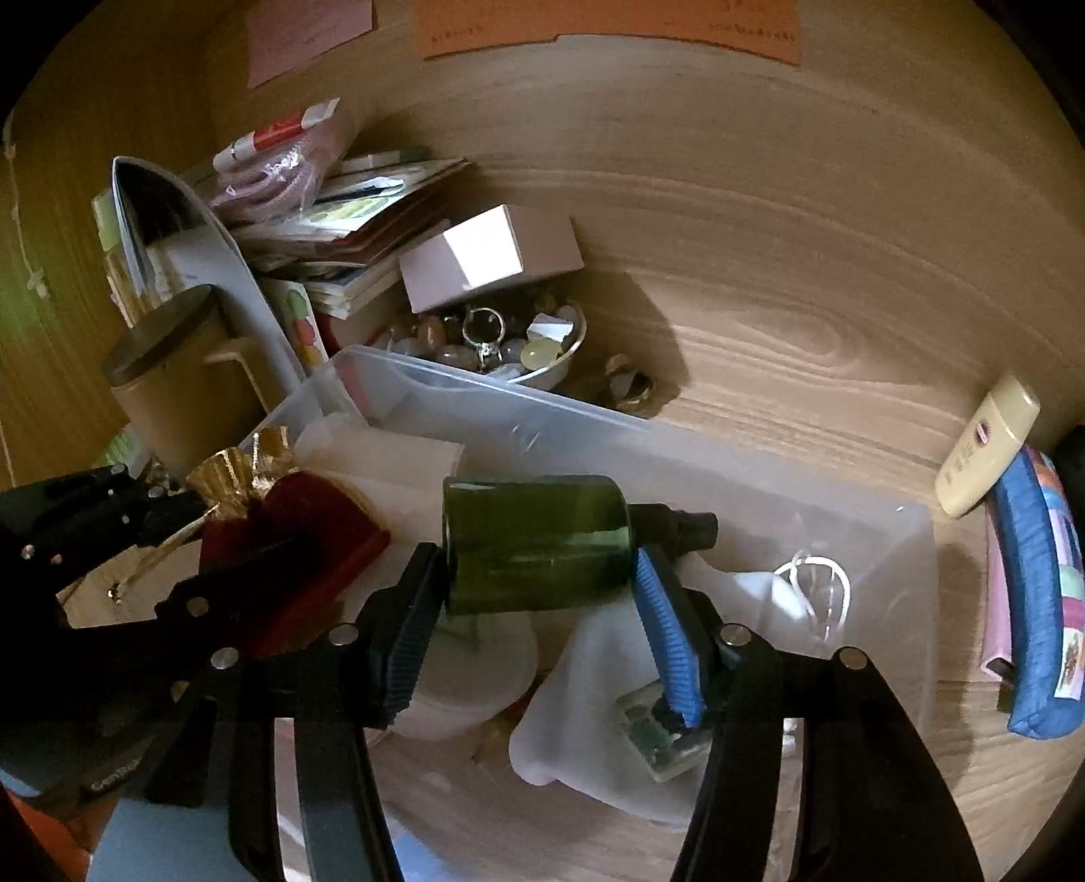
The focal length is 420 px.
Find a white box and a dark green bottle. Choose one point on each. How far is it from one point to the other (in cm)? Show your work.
White box: pixel (510, 246), depth ≈ 16.6 cm
Dark green bottle: pixel (540, 543), depth ≈ 10.9 cm
Difference across the image ≈ 11.3 cm
Depth difference = 16.6 - 10.9 = 5.7 cm
Distance = √(difference across the image² + depth difference²) = √(11.3² + 5.7²) = 12.7 cm
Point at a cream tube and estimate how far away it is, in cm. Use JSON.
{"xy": [243, 148], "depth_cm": 15.6}
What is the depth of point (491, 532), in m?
0.108
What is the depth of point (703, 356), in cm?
23.8
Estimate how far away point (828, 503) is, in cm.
11.5
